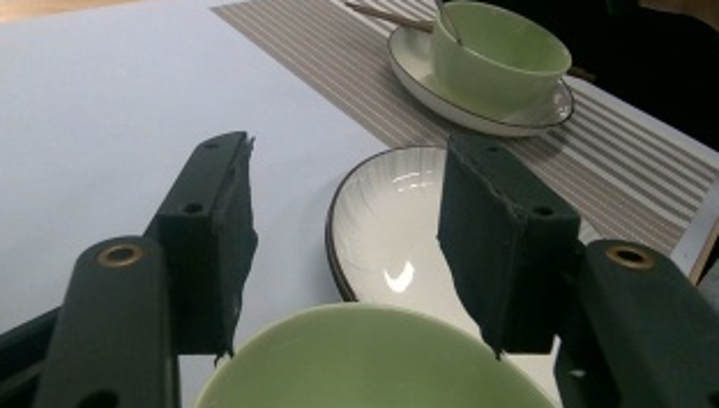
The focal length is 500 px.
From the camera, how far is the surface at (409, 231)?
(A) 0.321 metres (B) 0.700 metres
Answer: A
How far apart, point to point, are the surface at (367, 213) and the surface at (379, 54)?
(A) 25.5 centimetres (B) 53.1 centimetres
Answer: A
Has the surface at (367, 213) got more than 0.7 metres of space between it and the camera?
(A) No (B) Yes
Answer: A
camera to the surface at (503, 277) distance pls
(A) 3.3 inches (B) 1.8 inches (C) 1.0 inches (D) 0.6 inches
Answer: A
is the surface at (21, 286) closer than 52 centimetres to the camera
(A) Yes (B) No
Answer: A
